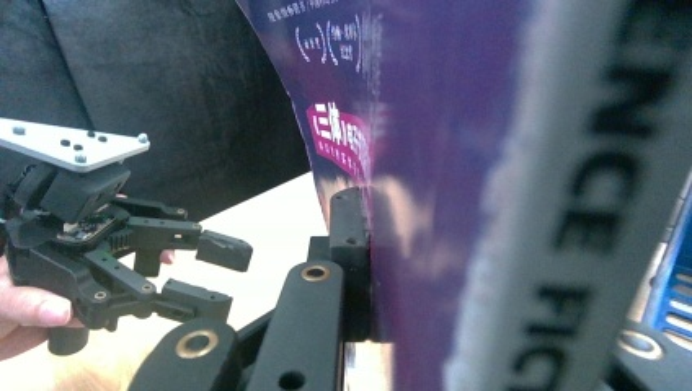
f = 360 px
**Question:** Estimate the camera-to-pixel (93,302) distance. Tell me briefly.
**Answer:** Somewhere near 18.2 cm.

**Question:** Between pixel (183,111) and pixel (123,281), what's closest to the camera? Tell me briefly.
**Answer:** Should be pixel (123,281).

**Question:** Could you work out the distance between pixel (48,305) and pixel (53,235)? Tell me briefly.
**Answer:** Straight line: 4.1 cm.

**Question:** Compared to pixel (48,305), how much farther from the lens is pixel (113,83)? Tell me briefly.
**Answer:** By about 83.9 cm.

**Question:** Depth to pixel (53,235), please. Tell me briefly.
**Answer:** Roughly 20.4 cm.

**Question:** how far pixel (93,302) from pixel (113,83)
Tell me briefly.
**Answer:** Close to 107.4 cm.

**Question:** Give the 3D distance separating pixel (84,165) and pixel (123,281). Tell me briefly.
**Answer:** ~7.0 cm

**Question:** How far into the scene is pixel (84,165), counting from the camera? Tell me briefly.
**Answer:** Roughly 20.1 cm from the viewpoint.

